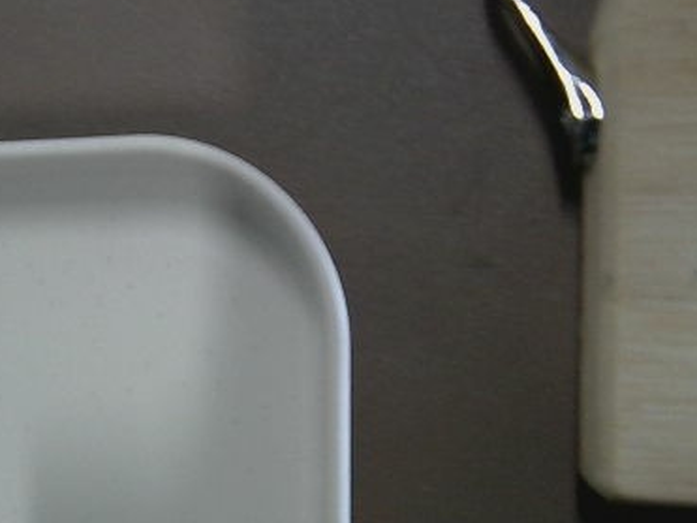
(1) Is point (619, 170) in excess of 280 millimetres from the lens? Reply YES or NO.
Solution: NO.
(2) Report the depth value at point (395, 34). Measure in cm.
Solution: 16.7
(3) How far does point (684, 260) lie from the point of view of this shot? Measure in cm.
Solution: 15.1
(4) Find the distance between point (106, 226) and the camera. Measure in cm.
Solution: 16.9
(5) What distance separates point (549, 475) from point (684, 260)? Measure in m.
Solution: 0.044
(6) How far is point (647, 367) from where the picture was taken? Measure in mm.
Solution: 150
